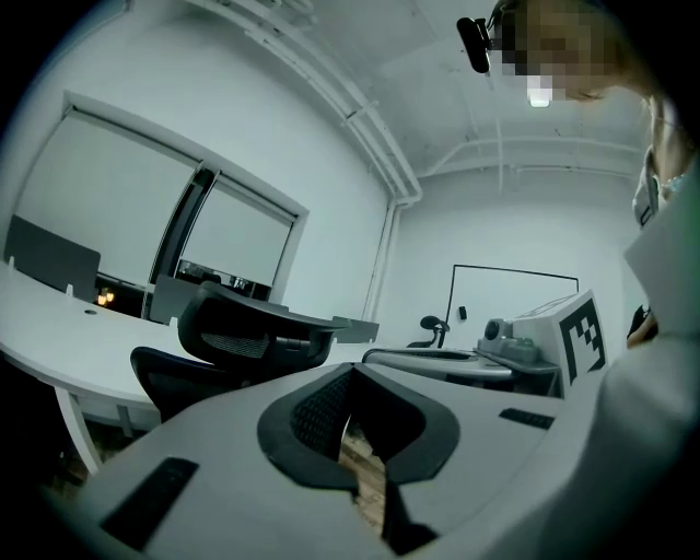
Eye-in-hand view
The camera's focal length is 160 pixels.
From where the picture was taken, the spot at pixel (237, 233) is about 100.2 cm away.
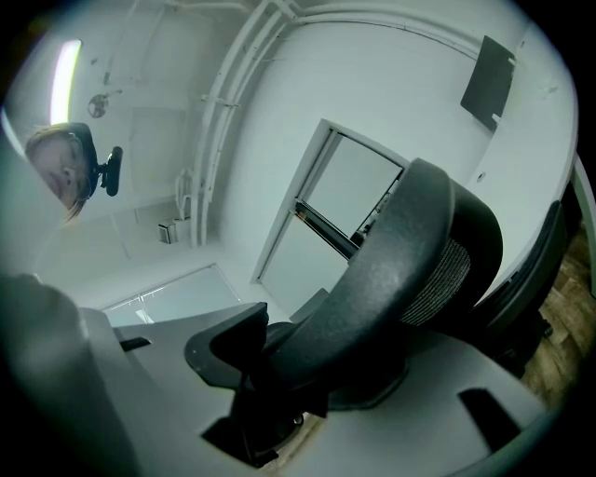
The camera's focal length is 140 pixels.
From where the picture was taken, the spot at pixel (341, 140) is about 96.1 cm away.
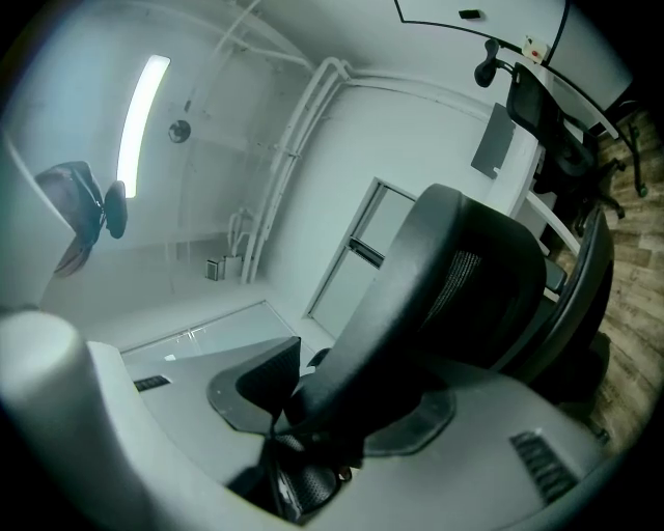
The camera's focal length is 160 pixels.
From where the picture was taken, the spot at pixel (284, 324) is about 211.4 cm away.
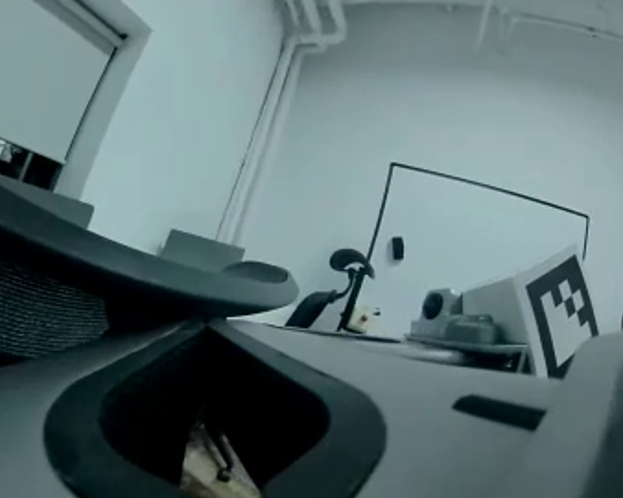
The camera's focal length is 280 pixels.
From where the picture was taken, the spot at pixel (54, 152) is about 69.5 cm away.
